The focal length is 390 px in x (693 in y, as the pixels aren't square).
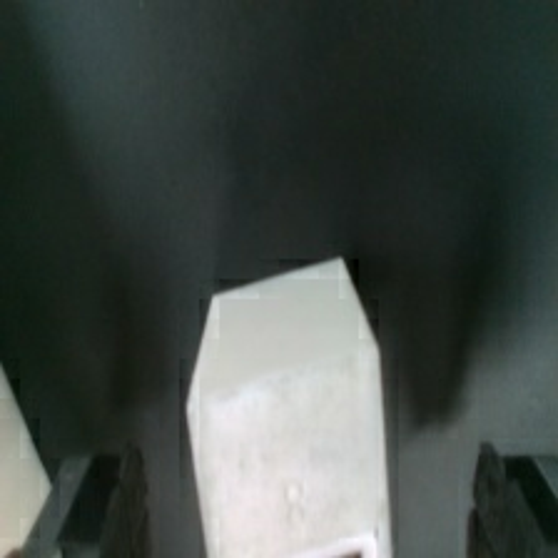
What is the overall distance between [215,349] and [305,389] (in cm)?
1.8

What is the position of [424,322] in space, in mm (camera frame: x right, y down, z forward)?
(33, 6, 92)

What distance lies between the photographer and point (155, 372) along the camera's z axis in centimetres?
9.1

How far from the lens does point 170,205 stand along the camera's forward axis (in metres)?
0.085

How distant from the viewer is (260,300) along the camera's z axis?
8.1 centimetres

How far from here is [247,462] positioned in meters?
0.062

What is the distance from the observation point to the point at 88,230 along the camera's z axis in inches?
3.34

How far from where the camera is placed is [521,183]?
0.088 metres

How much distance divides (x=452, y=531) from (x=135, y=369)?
0.082m

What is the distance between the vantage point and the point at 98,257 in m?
0.086

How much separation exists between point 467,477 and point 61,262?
10.0cm

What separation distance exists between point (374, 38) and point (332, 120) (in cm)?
1.3

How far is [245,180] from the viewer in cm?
8.5

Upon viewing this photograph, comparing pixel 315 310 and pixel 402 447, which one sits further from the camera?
pixel 402 447

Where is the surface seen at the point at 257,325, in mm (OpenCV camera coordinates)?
(-5, 5, 74)

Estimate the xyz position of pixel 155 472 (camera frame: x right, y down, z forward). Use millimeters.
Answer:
(-30, 27, 95)

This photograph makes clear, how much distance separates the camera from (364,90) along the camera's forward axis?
0.083 meters

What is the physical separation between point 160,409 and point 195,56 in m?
0.046

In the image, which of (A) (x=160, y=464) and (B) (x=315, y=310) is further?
(A) (x=160, y=464)

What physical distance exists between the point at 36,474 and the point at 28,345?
0.056 feet
